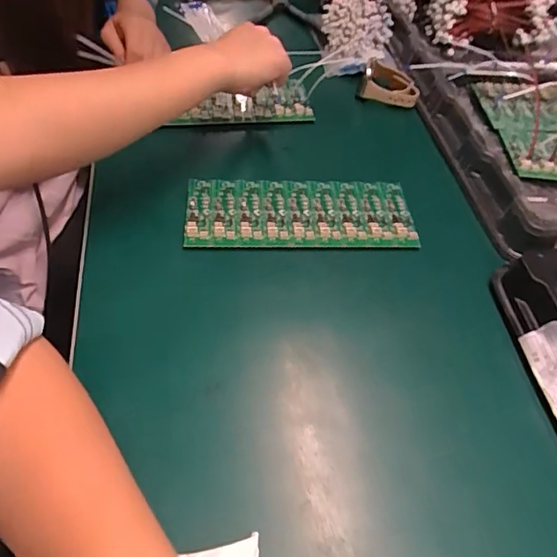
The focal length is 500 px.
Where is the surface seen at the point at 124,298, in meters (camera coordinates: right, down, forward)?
(-0.128, 0.017, 0.414)

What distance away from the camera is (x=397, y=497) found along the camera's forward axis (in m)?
0.30

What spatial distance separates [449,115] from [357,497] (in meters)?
0.40

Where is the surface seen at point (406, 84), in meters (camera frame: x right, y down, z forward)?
(0.146, -0.221, 0.569)

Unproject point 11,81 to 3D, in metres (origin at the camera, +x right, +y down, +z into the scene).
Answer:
(-0.170, -0.125, 0.318)

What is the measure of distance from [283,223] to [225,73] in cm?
13.0

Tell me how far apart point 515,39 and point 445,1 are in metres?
0.11

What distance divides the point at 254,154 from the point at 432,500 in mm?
351

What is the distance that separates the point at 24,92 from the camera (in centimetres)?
32.1

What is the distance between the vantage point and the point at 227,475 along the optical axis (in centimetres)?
29.8

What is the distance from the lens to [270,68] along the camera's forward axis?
0.44m

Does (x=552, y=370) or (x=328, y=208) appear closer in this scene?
(x=552, y=370)

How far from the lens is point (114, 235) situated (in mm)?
440

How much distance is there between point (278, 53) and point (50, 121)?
0.699 feet

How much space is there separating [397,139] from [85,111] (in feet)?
1.15

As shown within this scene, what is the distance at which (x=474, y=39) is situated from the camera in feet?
2.16

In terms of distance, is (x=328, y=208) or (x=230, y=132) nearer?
(x=328, y=208)

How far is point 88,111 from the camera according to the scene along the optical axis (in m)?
0.34

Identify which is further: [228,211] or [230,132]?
[230,132]

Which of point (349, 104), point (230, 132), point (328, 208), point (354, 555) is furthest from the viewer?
point (349, 104)

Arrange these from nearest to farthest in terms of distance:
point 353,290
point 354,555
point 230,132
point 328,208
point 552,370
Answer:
1. point 354,555
2. point 552,370
3. point 353,290
4. point 328,208
5. point 230,132

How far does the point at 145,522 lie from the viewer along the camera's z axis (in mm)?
227

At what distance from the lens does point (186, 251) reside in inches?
15.86
